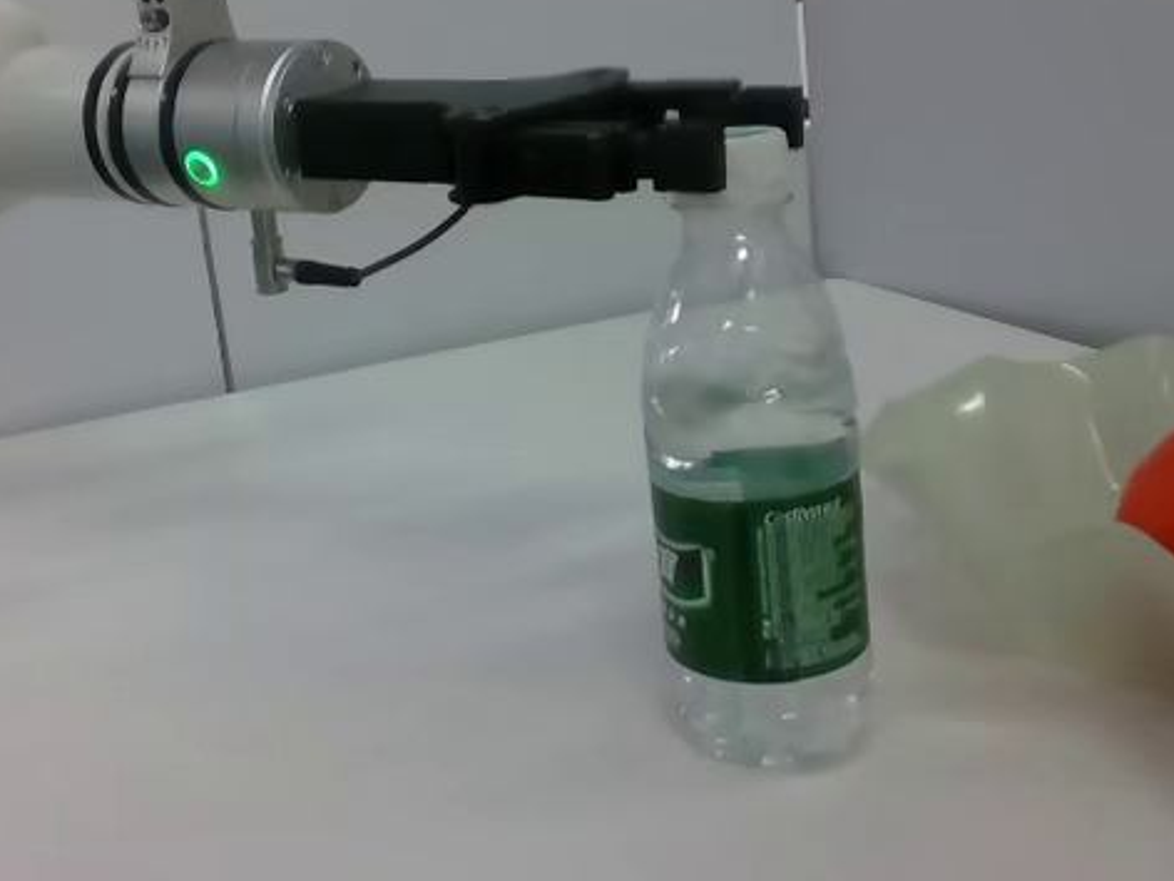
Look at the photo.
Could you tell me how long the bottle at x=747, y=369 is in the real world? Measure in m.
0.176 m

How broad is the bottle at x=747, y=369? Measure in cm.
5.7 cm

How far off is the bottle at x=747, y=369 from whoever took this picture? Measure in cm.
41.1 cm

